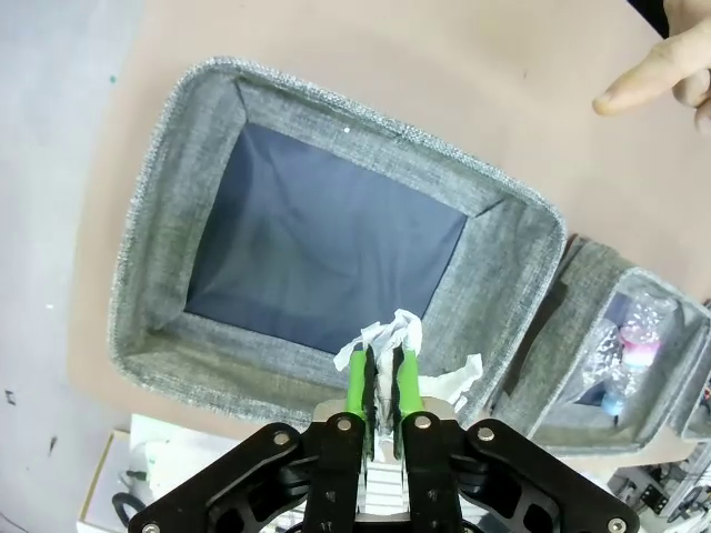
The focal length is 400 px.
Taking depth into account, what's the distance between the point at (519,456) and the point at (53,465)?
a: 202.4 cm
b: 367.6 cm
a: 202.4 cm
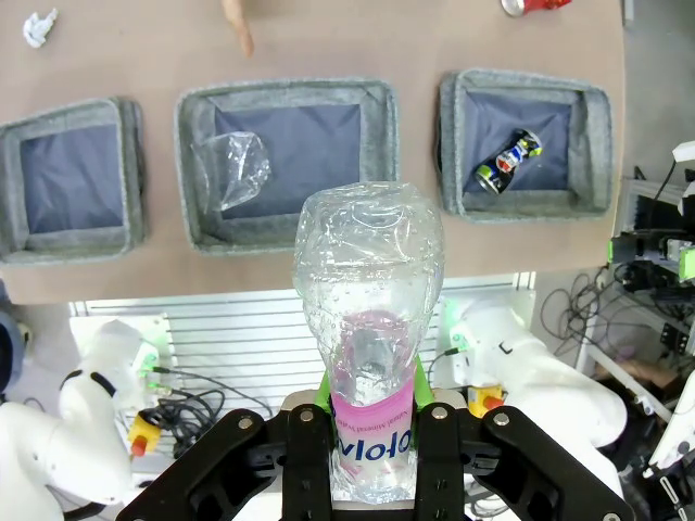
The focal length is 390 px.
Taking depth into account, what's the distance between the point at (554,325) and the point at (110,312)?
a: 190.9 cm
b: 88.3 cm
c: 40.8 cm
a: 190.9 cm
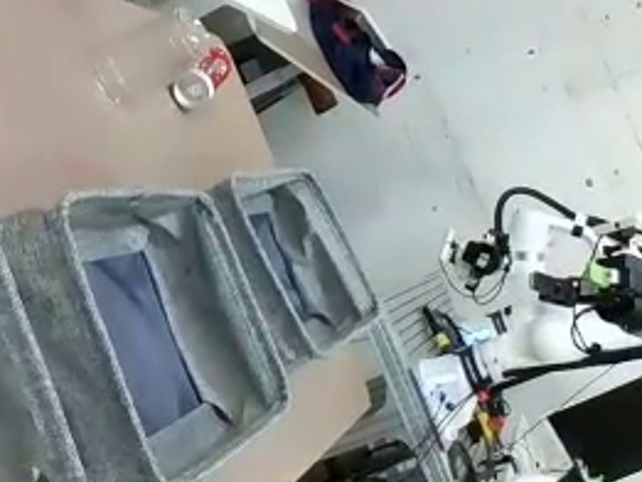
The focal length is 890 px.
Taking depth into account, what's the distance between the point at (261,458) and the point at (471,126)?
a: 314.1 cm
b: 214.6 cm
a: 314.1 cm
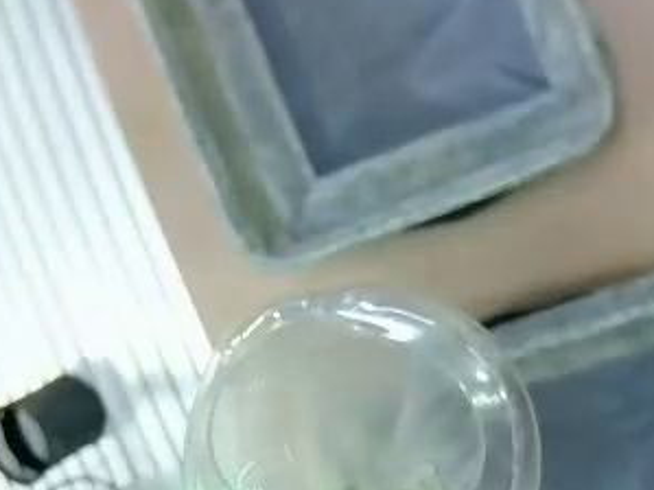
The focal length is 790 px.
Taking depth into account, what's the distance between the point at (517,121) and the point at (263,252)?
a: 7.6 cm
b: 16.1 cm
b: 16.1 cm
